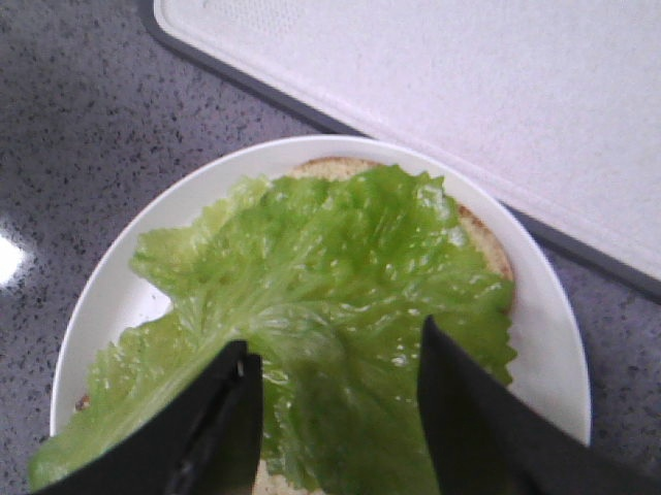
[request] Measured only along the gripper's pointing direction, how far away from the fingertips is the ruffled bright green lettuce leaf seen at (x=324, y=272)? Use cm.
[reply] Looks like 5.5 centimeters.
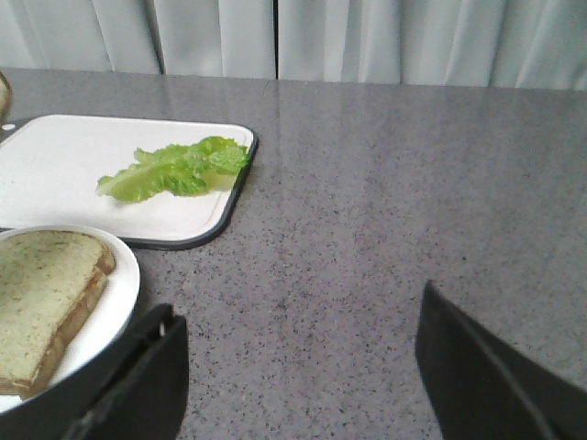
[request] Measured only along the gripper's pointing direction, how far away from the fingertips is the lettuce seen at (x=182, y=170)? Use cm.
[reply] Looks like 35.8 centimeters.
